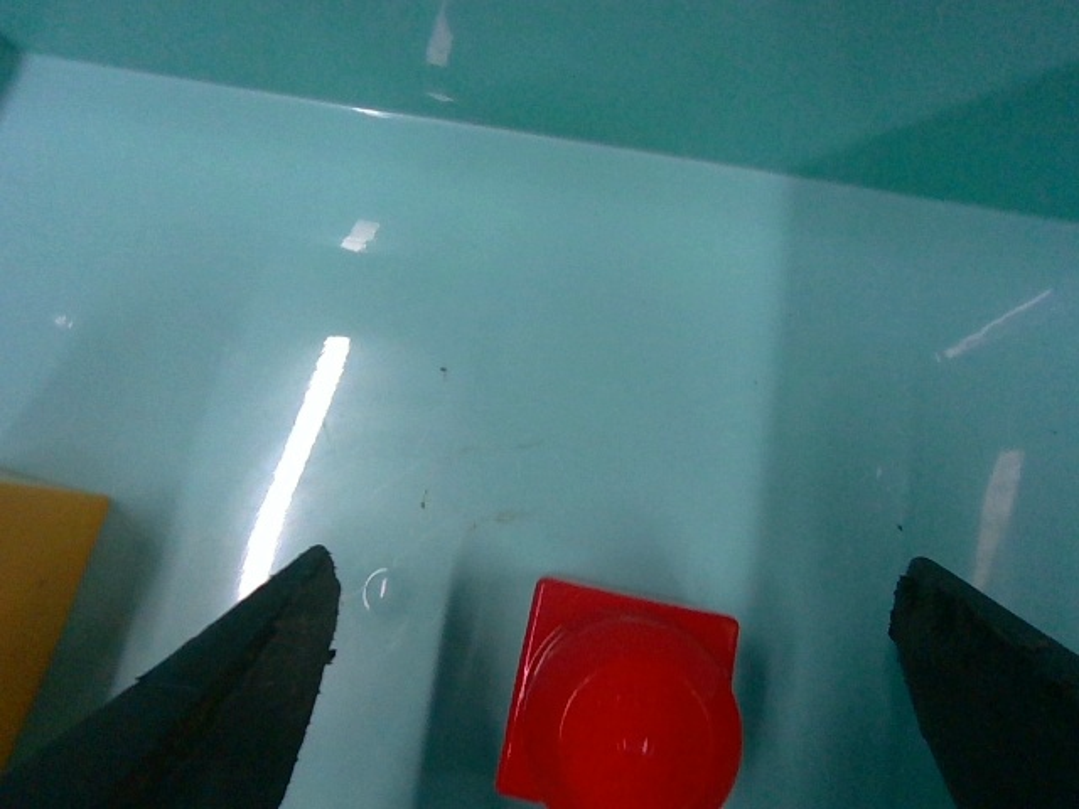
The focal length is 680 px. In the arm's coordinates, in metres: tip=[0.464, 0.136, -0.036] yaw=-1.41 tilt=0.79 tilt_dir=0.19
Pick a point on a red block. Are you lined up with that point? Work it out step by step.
Red block: pixel (622, 717)
Going straight down, the gripper lands at: (608, 573)
Offset right in the picture ≈ 0.001 m
Offset up in the picture ≈ -0.016 m
Picture right, in the arm's axes = (cos(yaw), sin(yaw)) = (cos(-1.41), sin(-1.41)) = (0.160, -0.987)
Picture up, in the arm's axes = (-sin(yaw), cos(yaw)) = (0.987, 0.160)
Move = offset right · picture right + offset up · picture up = 0.001 · (0.160, -0.987) + (-0.016) · (0.987, 0.160) = (-0.016, -0.004) m
New position = tip + move = (0.464, 0.136) + (-0.016, -0.004) = (0.448, 0.132) m
Distance to move = √((-0.016)² + (-0.004)²) = 0.016 m
Lined up (within 0.02 m)? 0.016 < 0.02, so yes
